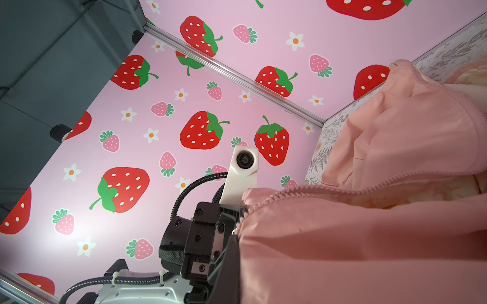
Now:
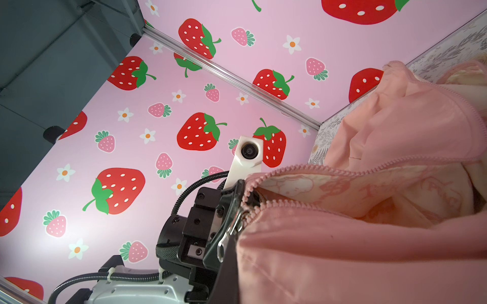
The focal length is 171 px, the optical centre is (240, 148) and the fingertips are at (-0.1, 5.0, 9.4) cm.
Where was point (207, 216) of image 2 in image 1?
[208, 232]
